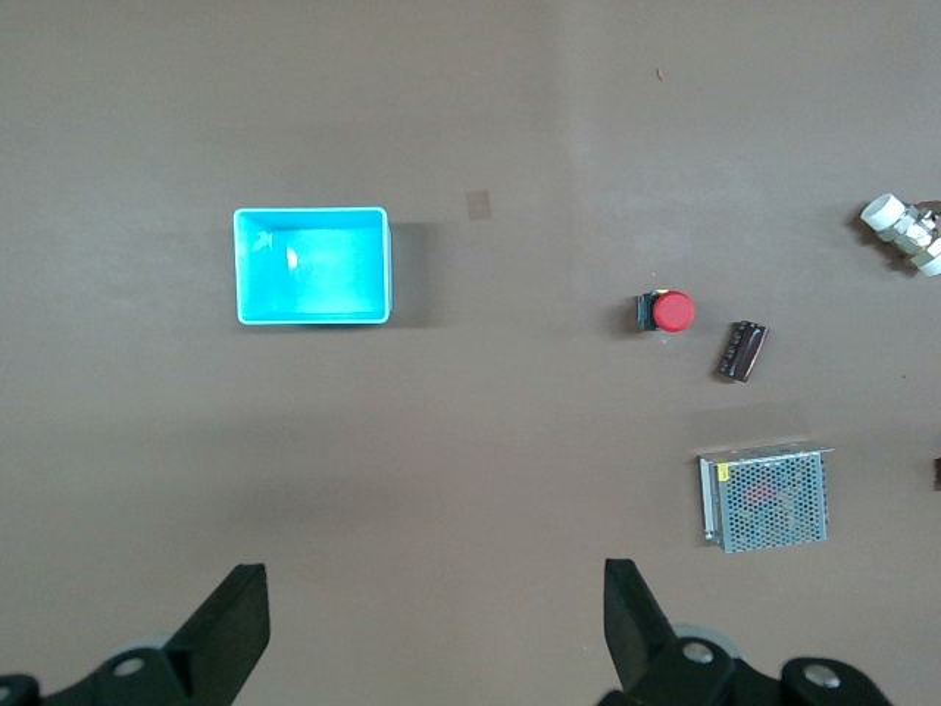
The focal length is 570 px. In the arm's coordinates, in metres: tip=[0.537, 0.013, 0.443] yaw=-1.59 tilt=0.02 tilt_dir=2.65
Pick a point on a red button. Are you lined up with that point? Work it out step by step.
Red button: at (674, 309)
Going straight down, the gripper lands at: (470, 371)
Gap right in the picture ~ 0.192 m
Gap up in the picture ~ 0.065 m
Picture right, in the arm's axes = (cos(yaw), sin(yaw)) = (cos(-1.59), sin(-1.59)) = (-0.019, -1.000)
Picture up, in the arm's axes = (-sin(yaw), cos(yaw)) = (1.000, -0.019)
Move = gap right * picture right + gap up * picture up = 0.192 * (-0.019, -1.000) + 0.065 * (1.000, -0.019) = (0.061, -0.193) m
Target = tip + move = (0.537, 0.013) + (0.061, -0.193) = (0.598, -0.180) m
Length of the move = sqrt(0.061**2 + (-0.193)**2) = 0.202 m
Lined up (within 0.02 m)? 0.202 >= 0.02, so no
